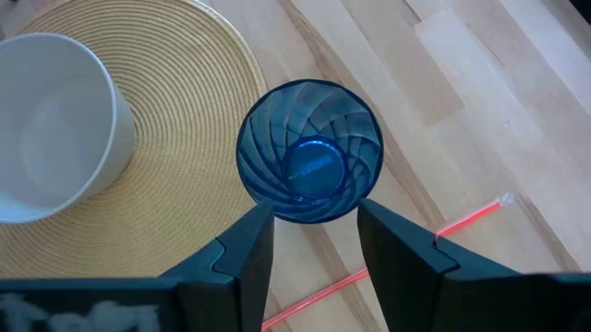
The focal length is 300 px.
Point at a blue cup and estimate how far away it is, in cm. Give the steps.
Pixel: (296, 115)
Opposite edges: (250, 110), (369, 191)
Apparent size = sqrt((369 - 250)**2 + (191 - 110)**2) = 144 px
Actual size ~ 8.7 cm
Depth = focal length * actual size / apparent size = 300 * 8.7 / 144 = 18.1 cm
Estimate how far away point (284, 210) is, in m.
0.180
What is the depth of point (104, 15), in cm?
34.1
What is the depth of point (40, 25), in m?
0.349
